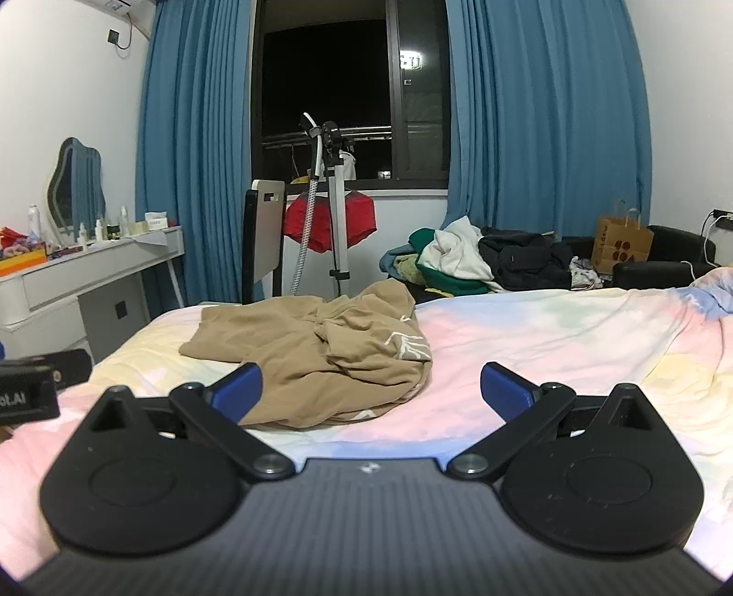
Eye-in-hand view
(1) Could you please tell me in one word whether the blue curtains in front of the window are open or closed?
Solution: Open
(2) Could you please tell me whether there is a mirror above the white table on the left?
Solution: Yes, there is.
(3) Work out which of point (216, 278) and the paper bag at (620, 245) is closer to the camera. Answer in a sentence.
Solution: The paper bag at (620, 245) is nearer the lens.
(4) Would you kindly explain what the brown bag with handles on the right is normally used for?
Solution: It is normally used for carrying items such as shopping.
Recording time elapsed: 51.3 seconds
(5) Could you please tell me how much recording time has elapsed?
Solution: The elapsed recording time is 51.3 seconds.
